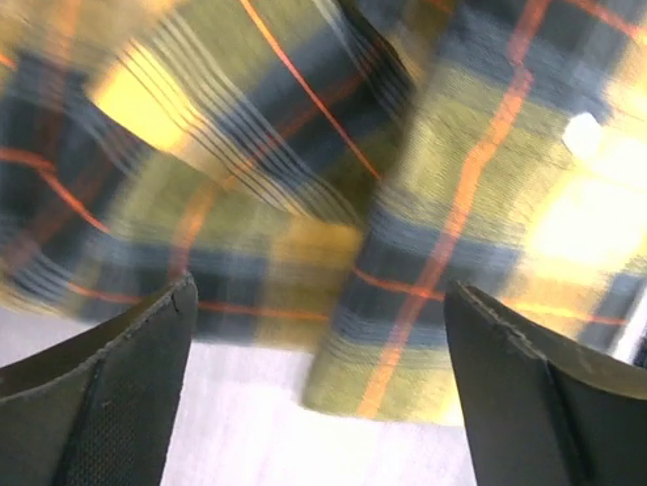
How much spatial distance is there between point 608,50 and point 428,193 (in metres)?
0.075

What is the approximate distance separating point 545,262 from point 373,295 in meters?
0.073

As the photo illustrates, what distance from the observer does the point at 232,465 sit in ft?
0.920

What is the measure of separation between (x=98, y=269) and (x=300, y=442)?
0.495ft

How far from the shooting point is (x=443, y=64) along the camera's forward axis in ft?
0.543

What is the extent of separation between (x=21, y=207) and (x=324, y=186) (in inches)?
4.63

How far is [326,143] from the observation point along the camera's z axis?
223 mm

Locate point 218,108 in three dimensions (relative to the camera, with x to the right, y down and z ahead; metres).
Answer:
(-0.041, -0.053, 0.200)

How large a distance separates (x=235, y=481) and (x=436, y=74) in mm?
235

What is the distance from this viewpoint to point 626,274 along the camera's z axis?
211 millimetres

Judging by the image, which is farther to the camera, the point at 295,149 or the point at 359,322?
the point at 295,149

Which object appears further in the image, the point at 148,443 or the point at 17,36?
the point at 17,36

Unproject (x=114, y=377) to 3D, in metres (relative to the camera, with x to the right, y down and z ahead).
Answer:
(-0.036, 0.023, 0.091)

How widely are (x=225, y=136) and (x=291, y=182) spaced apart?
3.4 cm

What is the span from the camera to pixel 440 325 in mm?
198

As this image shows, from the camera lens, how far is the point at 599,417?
0.221 feet

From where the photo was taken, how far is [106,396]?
0.289 ft

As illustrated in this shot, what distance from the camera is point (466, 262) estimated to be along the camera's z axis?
0.188 metres

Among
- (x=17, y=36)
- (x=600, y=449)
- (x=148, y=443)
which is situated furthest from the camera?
(x=17, y=36)

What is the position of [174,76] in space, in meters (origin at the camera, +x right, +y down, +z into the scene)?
(-0.055, -0.062, 0.189)

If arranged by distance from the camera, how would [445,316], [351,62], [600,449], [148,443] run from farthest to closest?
[351,62], [445,316], [148,443], [600,449]

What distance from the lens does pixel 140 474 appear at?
0.105 metres
